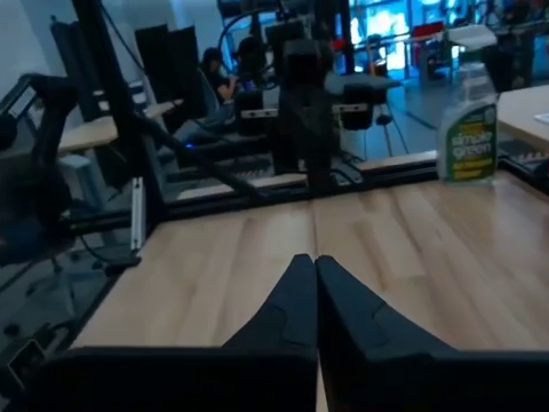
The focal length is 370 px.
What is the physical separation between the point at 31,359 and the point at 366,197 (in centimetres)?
59.3

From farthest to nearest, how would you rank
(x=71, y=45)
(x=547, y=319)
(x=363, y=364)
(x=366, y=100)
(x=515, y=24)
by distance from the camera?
(x=515, y=24) → (x=71, y=45) → (x=366, y=100) → (x=547, y=319) → (x=363, y=364)

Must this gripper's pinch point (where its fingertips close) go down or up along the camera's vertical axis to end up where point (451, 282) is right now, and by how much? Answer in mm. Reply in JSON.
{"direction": "down", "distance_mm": 75}

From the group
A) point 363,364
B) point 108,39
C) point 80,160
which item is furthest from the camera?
point 80,160

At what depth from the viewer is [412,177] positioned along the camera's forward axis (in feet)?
2.508

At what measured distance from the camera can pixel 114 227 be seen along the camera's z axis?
0.831 meters

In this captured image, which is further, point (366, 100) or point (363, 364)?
point (366, 100)

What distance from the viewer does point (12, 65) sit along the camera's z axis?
11.785 ft

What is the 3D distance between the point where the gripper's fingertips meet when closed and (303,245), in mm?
504

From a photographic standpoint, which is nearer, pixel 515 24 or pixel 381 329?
pixel 381 329

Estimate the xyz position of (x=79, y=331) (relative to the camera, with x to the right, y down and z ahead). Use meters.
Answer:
(-0.267, 0.172, 0.509)

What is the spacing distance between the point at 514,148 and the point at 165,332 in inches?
30.35

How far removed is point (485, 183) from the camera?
693 millimetres

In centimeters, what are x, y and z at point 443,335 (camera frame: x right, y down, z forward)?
(17.6, 13.5, 38.3)

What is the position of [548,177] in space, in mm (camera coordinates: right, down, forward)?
(472, -48, 629)

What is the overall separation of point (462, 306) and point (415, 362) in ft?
1.406

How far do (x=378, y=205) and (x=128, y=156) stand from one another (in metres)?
0.504

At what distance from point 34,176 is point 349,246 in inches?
26.80

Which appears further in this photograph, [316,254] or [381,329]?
[316,254]

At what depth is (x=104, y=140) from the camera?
2245mm

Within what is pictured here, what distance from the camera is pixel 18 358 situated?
0.405 metres

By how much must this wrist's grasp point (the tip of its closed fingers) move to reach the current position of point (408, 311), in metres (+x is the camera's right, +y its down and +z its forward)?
(0.143, 0.103, 0.316)

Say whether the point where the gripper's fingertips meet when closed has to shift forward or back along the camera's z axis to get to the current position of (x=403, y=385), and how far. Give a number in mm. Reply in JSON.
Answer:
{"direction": "back", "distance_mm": 61}

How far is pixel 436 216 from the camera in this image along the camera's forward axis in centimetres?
61.5

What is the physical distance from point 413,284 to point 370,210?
9.26 inches

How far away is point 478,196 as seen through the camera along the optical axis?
655mm

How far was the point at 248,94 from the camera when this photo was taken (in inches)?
19.60
